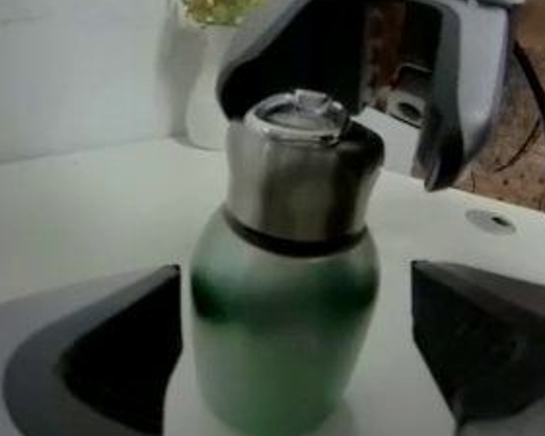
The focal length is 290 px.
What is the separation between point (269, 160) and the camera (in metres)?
0.083

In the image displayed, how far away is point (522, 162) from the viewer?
4.144 feet

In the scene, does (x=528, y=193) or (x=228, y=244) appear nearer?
(x=228, y=244)

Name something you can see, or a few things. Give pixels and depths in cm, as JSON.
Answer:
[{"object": "travel cup", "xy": [277, 314], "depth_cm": 10.0}]

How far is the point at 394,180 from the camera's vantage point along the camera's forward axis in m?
0.426

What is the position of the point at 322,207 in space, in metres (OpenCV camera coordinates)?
(0.015, -0.003, 0.089)

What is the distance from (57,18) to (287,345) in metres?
0.450

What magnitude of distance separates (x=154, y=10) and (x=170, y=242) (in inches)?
14.89

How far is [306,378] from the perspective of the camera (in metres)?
0.118

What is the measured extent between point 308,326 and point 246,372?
0.036m

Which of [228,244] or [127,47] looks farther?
[127,47]

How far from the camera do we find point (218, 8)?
355 mm

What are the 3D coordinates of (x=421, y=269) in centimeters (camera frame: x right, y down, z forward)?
(5.7, 2.2, 11.1)

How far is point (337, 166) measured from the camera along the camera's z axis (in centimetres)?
8.3

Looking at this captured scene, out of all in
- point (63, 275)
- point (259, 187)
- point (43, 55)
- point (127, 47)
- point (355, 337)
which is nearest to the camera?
point (259, 187)

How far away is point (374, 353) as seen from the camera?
0.589ft

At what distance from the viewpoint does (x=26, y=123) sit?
32.1 cm

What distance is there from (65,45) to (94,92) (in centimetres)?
8.1
